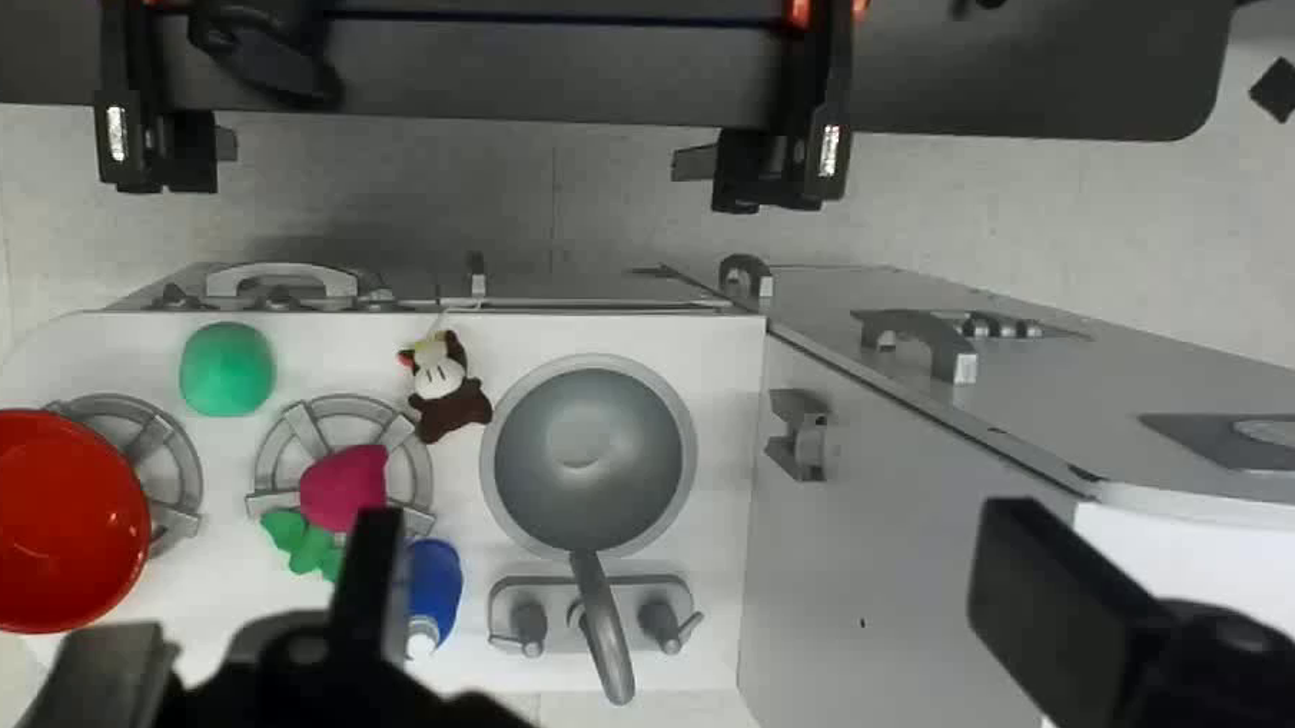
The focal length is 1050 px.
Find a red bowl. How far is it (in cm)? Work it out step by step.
Location: (26, 514)
Edge pixels: (27, 411), (27, 632)
Span in the image = 632 - 411 = 221 px
Physical span ~ 15.5 cm
Depth = focal length * physical span / span in the image = 1050 * 15.5 / 221 = 73.6 cm
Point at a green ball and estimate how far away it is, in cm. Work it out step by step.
Location: (229, 374)
Edge pixels: (181, 369), (274, 369)
Span in the image = 274 - 181 = 93 px
Physical span ~ 6.2 cm
Depth = focal length * physical span / span in the image = 1050 * 6.2 / 93 = 70.0 cm
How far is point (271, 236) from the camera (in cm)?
116.0
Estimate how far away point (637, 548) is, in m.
0.81
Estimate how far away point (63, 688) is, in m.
0.11
